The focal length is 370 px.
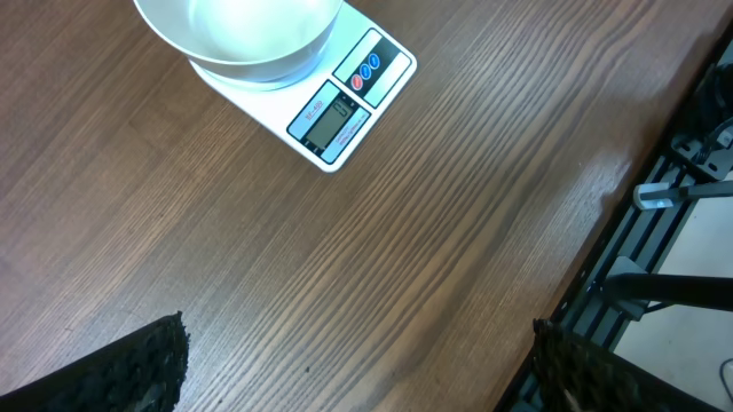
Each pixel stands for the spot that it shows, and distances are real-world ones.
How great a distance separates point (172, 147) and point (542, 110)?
38.8cm

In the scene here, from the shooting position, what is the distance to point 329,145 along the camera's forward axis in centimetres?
35.7

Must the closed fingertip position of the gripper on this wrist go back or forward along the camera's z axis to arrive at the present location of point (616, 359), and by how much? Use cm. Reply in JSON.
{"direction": "back", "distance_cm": 2.3}

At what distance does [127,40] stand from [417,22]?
30.1 cm

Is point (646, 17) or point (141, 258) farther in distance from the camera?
point (646, 17)

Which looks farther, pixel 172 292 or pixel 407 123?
pixel 407 123

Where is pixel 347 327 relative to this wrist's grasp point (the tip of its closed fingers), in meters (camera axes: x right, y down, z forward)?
(-0.018, 0.082, 0.258)

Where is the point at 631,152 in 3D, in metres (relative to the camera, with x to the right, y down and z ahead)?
(0.293, -0.060, 0.409)

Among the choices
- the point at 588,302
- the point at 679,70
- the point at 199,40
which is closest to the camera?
the point at 199,40

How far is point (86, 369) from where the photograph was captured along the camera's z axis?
0.07 meters

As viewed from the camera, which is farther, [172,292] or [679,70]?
[679,70]

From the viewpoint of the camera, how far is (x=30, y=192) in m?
0.34

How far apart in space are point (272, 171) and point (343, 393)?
222mm

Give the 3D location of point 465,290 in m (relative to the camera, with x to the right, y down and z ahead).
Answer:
(0.097, 0.083, 0.369)

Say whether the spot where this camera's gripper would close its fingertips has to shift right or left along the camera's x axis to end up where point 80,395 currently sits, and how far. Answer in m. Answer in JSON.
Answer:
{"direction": "left", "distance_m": 0.048}

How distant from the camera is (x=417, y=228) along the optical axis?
1.224 ft

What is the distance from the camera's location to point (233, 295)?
34.8 cm

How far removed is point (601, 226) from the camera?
1.291 ft

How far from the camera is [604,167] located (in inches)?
15.85

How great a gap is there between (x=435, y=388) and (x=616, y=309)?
19.6 centimetres

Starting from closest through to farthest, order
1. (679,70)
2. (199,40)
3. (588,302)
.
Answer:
1. (199,40)
2. (588,302)
3. (679,70)

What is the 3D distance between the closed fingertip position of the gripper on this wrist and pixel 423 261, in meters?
0.28

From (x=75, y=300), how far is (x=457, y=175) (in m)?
0.38

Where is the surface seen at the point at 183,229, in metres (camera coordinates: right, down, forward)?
(-0.175, 0.022, 0.352)

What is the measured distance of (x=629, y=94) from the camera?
41.8cm

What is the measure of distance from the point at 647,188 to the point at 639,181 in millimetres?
29

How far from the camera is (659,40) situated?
43.2cm
